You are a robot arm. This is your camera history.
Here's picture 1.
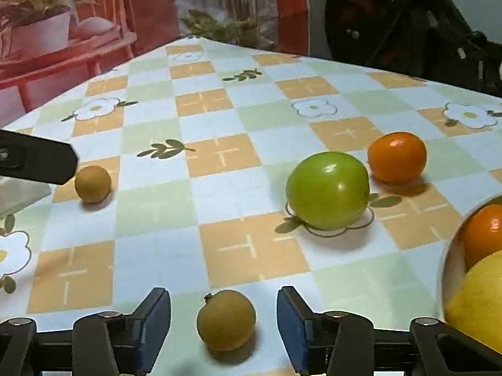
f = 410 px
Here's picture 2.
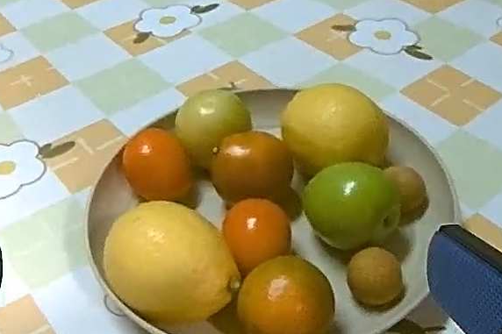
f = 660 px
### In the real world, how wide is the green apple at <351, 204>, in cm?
4.6 centimetres

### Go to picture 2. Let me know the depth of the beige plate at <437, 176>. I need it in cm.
34.4 centimetres

